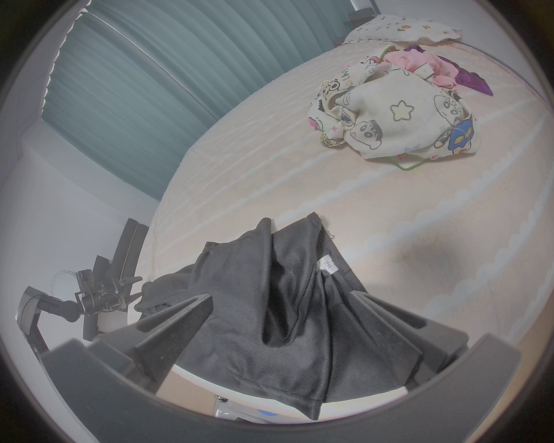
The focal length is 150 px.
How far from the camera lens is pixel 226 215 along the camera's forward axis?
287mm

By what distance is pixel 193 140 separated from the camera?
1430 millimetres

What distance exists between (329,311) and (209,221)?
0.948 ft

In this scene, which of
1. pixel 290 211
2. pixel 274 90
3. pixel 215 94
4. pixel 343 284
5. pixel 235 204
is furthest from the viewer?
pixel 215 94

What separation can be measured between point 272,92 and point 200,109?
3.398 ft

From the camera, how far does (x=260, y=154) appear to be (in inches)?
12.77

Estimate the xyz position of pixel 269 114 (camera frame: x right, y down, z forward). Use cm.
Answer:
(-2.6, -35.9, 43.7)

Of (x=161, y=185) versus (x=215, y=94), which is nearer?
(x=215, y=94)

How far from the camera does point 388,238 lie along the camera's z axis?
12.5 centimetres

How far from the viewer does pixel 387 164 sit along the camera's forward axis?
0.155 meters

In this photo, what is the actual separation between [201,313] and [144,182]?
2.626 m

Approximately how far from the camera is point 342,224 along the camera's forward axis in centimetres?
15.8

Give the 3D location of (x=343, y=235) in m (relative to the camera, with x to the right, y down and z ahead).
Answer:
(0.071, 0.014, 0.152)

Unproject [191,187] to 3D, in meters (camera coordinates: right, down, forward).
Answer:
(-0.325, -0.132, 0.516)

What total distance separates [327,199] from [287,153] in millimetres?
143

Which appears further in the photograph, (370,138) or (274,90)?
(274,90)

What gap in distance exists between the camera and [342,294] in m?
0.121

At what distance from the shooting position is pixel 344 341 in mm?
96

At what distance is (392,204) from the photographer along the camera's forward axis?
0.135m

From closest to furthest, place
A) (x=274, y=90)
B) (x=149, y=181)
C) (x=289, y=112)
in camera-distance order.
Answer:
1. (x=289, y=112)
2. (x=274, y=90)
3. (x=149, y=181)

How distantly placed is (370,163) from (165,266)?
528 millimetres

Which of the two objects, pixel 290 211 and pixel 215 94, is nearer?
pixel 290 211

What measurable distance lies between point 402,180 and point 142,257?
3.157 feet
